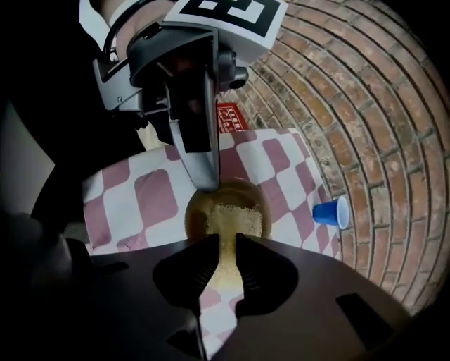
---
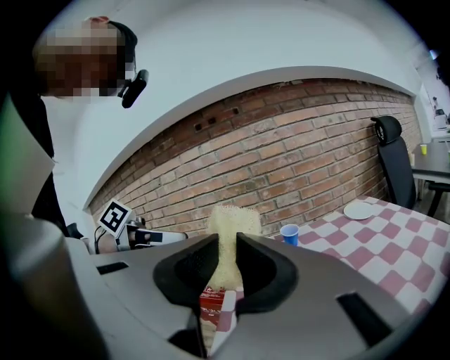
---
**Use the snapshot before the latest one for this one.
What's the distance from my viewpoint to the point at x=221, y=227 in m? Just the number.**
0.120

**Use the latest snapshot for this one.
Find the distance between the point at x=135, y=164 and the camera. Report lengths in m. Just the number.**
0.615

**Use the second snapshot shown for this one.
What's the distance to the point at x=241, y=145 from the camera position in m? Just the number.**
0.472

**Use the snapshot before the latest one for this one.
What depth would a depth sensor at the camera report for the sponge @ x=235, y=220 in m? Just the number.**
0.127

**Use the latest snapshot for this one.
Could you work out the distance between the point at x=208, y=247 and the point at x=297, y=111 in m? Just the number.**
0.624

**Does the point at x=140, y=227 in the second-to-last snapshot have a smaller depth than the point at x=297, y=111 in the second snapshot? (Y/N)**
Y

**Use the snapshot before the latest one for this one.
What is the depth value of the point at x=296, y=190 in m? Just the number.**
0.235

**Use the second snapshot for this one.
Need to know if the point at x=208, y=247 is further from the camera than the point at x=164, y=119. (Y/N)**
N

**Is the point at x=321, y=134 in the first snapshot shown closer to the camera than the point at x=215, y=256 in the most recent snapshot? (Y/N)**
N

